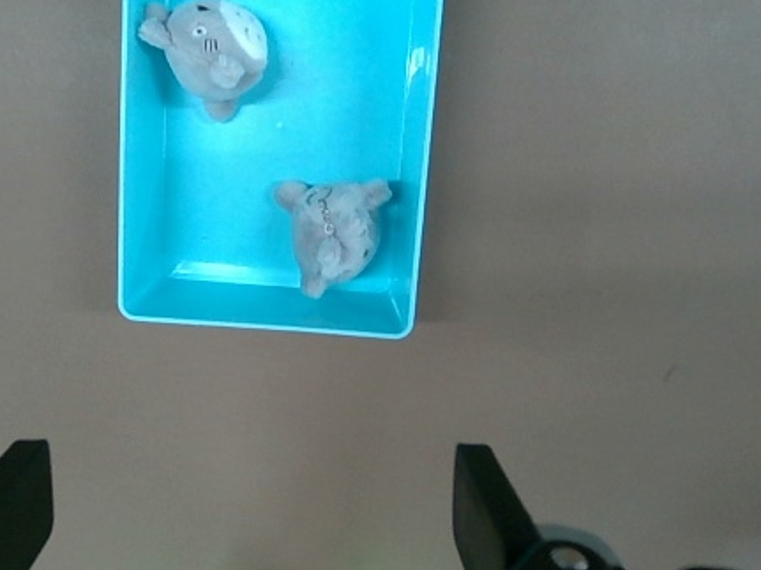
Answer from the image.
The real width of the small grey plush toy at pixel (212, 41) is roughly 8.5 centimetres.
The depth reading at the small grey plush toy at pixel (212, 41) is 54.2 centimetres.
